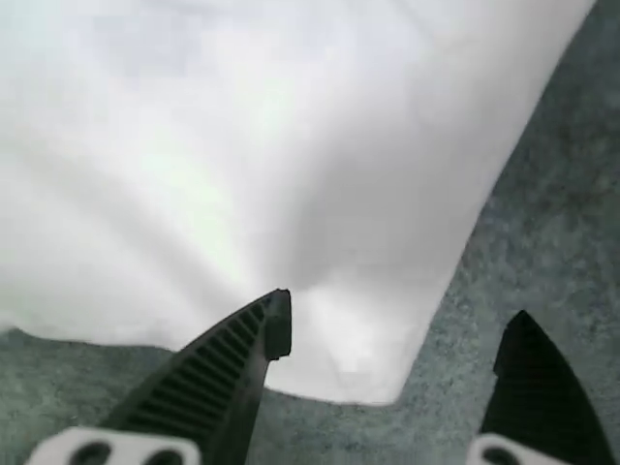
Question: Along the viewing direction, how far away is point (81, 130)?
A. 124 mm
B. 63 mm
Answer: A

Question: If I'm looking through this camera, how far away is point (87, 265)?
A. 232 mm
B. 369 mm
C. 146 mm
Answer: C

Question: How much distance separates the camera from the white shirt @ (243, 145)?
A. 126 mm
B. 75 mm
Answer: A

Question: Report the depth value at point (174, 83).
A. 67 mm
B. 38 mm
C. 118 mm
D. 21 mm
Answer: C

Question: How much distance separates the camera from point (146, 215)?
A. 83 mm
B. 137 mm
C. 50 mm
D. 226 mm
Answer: B

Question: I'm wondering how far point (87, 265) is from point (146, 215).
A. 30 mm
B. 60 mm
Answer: A

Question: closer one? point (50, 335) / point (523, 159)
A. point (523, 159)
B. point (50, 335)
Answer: A

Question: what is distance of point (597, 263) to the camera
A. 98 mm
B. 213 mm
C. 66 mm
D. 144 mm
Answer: D

